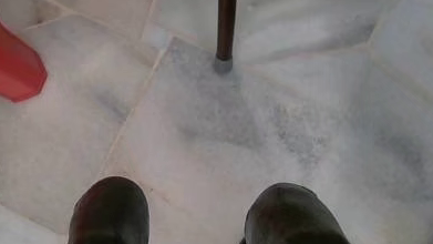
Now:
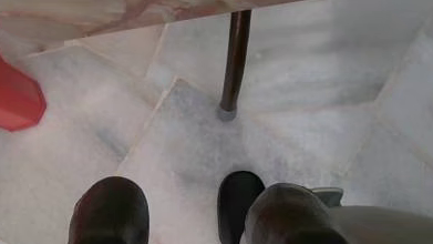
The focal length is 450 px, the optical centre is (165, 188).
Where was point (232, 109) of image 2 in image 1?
[227, 58]
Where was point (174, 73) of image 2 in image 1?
[169, 33]
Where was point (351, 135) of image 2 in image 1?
[348, 77]
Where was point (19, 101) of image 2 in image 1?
[20, 66]
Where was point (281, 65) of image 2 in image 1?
[273, 16]
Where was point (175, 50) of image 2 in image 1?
[168, 10]
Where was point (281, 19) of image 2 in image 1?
out of view
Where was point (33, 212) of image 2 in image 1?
[40, 179]
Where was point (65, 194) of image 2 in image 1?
[71, 159]
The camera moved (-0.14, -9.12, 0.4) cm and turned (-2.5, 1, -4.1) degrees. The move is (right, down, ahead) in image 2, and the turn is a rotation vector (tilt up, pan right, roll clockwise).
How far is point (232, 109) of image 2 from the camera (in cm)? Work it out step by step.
In image 1: (227, 58)
Lens distortion: small
Without the rotation = (227, 58) rotated by (2.5, -1, 4.1) degrees = (230, 41)
Disparity in y = 41 − 109 = -68 px
Pixels from centre = 41 − 188 = -147 px
Depth = (focal length × move down − pixels from centre × move ahead) ÷ disparity = (450 × (-9.12) − (-147) × 0.4) ÷ (-68) = (-4104 − (-58.8)) ÷ (-68) = -4045.2 ÷ (-68) = 59.5 cm
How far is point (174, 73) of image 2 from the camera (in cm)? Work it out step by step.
In image 1: (169, 33)
Lens distortion: small
Without the rotation = (169, 33) rotated by (2.5, -1, 4.1) degrees = (173, 11)
Disparity in y = 11 − 73 = -62 px
Pixels from centre = 11 − 188 = -177 px
Depth = (focal length × move down − pixels from centre × move ahead) ÷ disparity = (450 × (-9.12) − (-177) × 0.4) ÷ (-62) = (-4104 − (-70.8)) ÷ (-62) = -4033.2 ÷ (-62) = 65.1 cm
